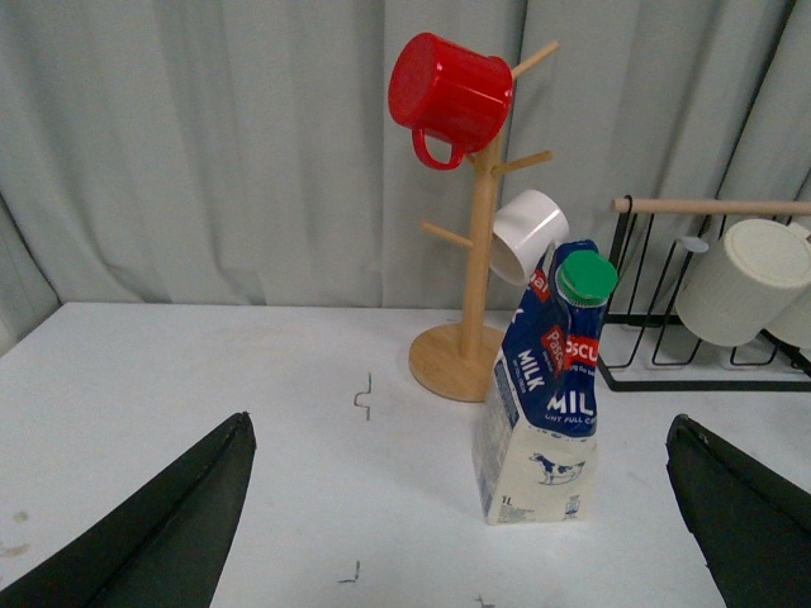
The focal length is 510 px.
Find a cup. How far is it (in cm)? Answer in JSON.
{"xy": [449, 91], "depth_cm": 34.9}
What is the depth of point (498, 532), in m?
0.37
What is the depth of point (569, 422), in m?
0.30
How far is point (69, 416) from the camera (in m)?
0.47
